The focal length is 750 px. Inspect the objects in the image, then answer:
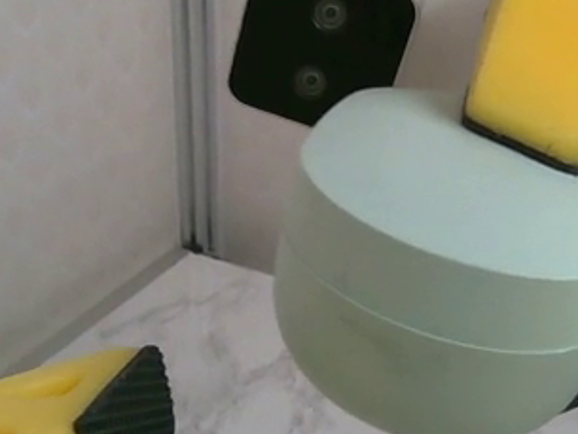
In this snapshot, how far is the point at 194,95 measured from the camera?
0.855 m

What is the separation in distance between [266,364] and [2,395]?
63.0cm

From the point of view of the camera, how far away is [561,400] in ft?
0.254

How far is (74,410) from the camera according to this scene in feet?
0.257

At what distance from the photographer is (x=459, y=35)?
179 mm

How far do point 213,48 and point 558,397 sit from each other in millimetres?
800

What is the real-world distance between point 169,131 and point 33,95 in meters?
0.221

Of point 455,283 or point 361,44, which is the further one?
point 361,44

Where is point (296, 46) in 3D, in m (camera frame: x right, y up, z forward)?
(0.002, 0.042, 0.182)

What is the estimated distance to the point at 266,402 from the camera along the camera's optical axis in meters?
0.654

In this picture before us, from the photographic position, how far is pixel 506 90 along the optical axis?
89 mm

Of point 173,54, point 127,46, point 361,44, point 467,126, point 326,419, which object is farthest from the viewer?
point 173,54

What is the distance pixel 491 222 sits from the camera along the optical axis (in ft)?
0.239

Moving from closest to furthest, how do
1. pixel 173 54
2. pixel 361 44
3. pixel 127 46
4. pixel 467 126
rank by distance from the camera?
1. pixel 467 126
2. pixel 361 44
3. pixel 127 46
4. pixel 173 54

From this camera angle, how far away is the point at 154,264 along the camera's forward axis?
87.9 cm

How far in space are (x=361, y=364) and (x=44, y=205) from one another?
2.218 ft

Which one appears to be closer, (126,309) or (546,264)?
(546,264)

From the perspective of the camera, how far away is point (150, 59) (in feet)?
2.609

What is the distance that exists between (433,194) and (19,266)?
0.680 meters

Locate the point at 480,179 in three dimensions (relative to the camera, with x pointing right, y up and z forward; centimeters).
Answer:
(2.1, 0.4, 8.0)

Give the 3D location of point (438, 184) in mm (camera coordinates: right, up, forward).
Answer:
(16, 3, 78)

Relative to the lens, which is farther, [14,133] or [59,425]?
[14,133]
